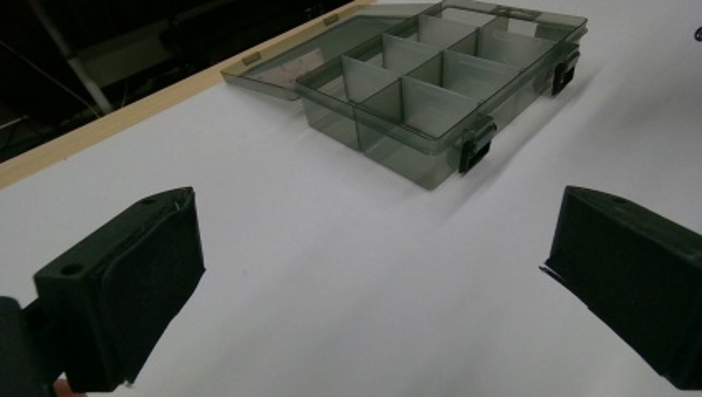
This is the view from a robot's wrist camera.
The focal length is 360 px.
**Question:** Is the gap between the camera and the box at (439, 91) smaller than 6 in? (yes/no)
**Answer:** No

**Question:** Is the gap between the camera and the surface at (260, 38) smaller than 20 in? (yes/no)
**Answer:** No

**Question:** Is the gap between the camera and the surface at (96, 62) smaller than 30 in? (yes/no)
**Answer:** No

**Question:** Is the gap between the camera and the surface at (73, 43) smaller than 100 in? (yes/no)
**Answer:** Yes

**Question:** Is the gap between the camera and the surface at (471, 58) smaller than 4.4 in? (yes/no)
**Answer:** No

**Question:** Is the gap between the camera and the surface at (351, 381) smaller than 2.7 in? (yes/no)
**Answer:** No

